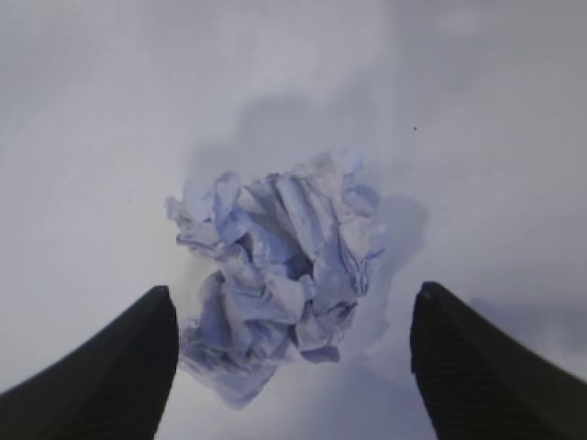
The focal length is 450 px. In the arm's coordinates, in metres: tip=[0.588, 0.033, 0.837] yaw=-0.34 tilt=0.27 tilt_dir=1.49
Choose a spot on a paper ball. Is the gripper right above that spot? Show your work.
Paper ball: pixel (280, 269)
Going straight down, the gripper lands at: (290, 296)
Error right in the picture ≈ -0.002 m
Error up in the picture ≈ 0.007 m
Picture right, in the arm's axes = (cos(yaw), sin(yaw)) = (cos(-0.34), sin(-0.34)) = (0.943, -0.333)
Picture up, in the arm's axes = (-sin(yaw), cos(yaw)) = (0.333, 0.943)
Move = error right · picture right + error up · picture up = -0.002 · (0.943, -0.333) + 0.007 · (0.333, 0.943) = (0.000, 0.007) m
Goal = tip + move = (0.588, 0.033) + (0.000, 0.007) = (0.588, 0.040) m
Distance to move = √(0.000² + 0.007²) = 0.007 m
Lined up (within 0.02 m)? 0.007 < 0.02, so yes
